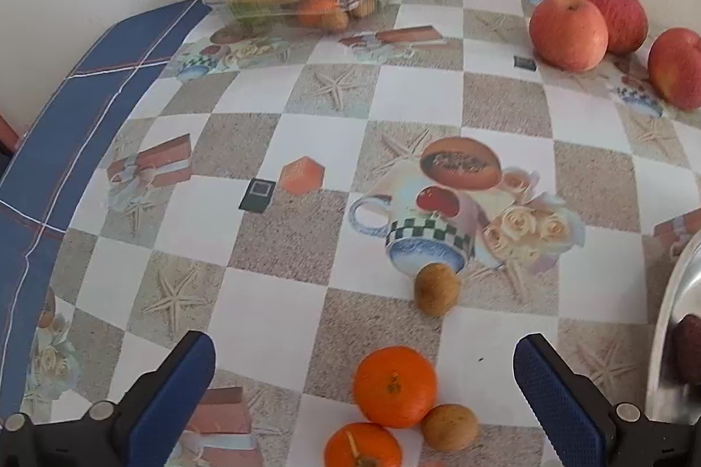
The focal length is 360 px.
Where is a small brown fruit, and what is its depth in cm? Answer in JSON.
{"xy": [434, 285], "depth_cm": 17.5}
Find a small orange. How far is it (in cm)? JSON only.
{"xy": [362, 457], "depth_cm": 13.3}
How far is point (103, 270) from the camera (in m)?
0.224
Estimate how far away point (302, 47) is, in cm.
30.4
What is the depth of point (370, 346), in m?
0.185
